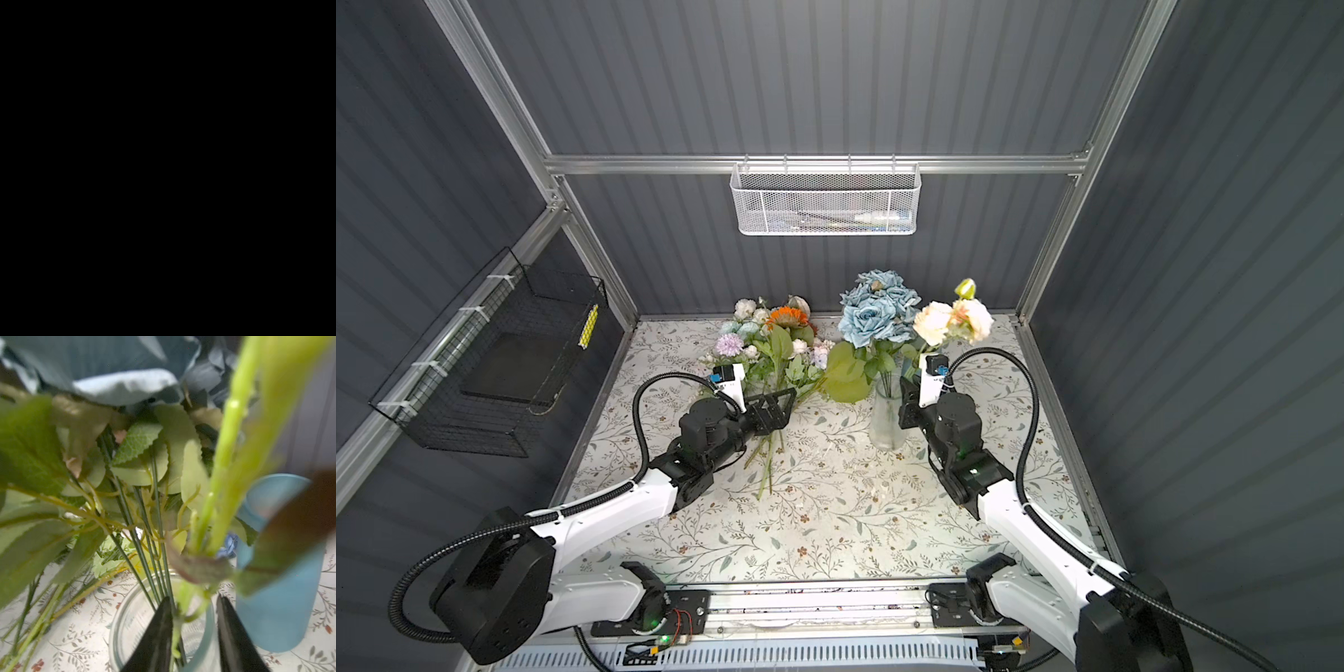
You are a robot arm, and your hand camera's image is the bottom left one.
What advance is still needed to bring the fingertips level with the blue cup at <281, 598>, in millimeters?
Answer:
57mm
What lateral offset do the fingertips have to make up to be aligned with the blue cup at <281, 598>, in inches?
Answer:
right by 3.2in
